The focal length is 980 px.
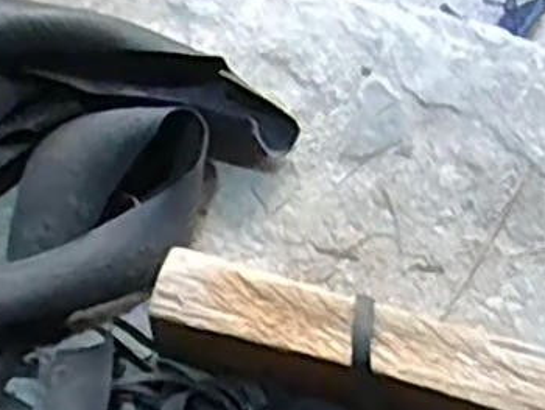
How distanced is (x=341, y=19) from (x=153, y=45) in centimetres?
20.0

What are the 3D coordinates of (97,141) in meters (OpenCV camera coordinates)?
(-0.141, -0.051, 0.804)

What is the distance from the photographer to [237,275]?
0.716m

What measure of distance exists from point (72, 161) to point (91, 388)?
18.7 centimetres

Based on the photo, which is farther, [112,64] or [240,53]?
[240,53]

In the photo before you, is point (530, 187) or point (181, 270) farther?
point (530, 187)

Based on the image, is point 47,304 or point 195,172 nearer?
point 47,304

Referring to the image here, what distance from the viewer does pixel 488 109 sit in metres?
0.889

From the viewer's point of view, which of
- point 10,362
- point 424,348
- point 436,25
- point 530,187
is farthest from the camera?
point 436,25

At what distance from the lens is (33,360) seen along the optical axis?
0.764 metres

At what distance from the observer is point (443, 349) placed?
68.5 cm

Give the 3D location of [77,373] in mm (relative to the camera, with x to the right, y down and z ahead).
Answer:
(-145, 126, 739)

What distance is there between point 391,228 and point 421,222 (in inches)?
1.04

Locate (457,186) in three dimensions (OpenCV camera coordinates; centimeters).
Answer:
(16.1, -1.6, 85.0)

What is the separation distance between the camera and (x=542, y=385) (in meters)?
0.670

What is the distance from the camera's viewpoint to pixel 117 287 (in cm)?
75.7

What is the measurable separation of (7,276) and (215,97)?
0.235 m

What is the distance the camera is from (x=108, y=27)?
0.839 meters

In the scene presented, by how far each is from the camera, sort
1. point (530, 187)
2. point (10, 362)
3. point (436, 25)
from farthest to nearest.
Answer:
point (436, 25), point (530, 187), point (10, 362)

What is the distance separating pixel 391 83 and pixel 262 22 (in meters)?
0.143

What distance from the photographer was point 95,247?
0.760 metres

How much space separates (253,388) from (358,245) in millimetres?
161

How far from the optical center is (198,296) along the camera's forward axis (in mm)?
706
